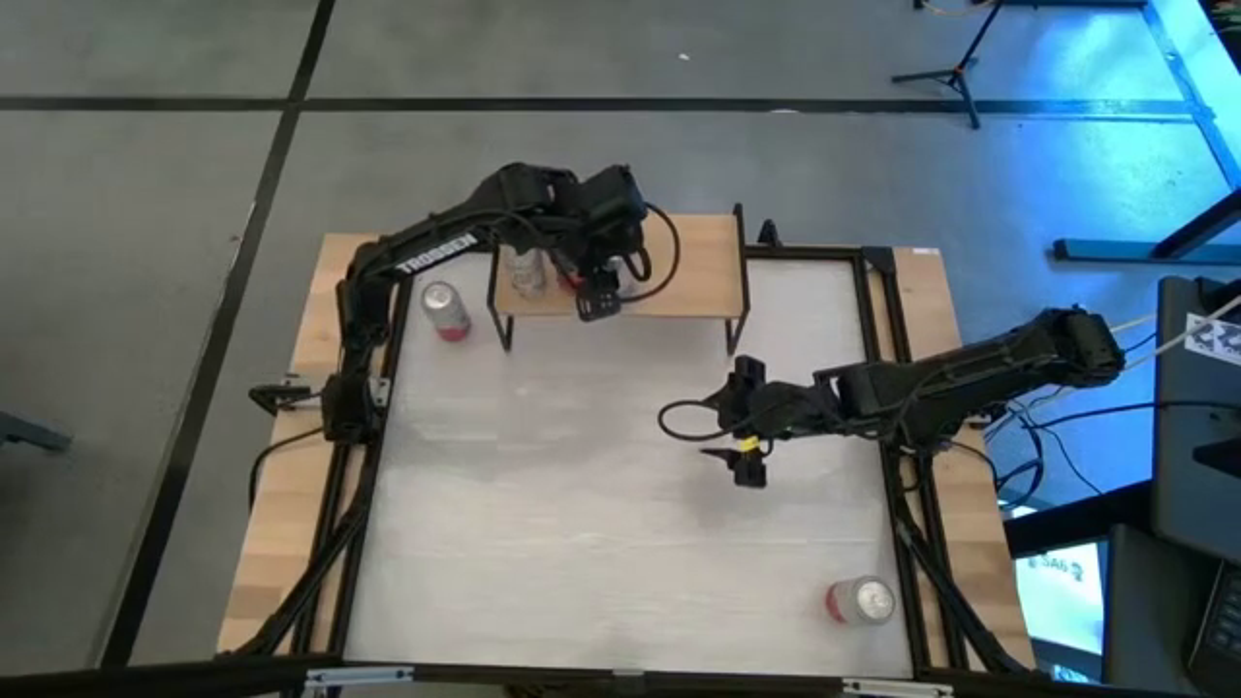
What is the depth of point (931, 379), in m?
0.712
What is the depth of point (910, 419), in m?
0.924
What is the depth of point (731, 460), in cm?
83.6
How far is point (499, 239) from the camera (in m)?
0.646
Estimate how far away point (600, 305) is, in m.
0.779
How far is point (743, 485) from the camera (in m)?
0.820
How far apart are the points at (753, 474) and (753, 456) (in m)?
0.028
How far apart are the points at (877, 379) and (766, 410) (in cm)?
13.6
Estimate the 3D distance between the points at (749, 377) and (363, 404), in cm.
56.4
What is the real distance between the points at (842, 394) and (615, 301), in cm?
30.1
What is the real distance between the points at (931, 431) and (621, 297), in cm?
49.2
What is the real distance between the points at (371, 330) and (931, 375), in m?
0.649
